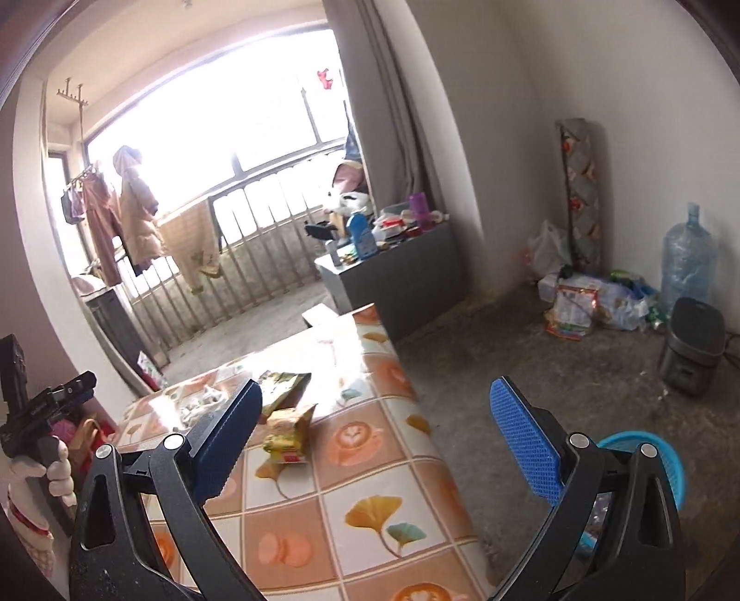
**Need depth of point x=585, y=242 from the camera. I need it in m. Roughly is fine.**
1.0 m.

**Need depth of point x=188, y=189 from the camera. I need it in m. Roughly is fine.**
1.9 m.

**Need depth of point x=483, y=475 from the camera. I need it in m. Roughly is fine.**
0.6 m.

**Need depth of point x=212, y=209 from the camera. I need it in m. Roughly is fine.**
1.9 m.

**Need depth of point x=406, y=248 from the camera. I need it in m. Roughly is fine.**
1.1 m.

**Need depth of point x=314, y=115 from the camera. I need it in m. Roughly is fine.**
2.0 m.

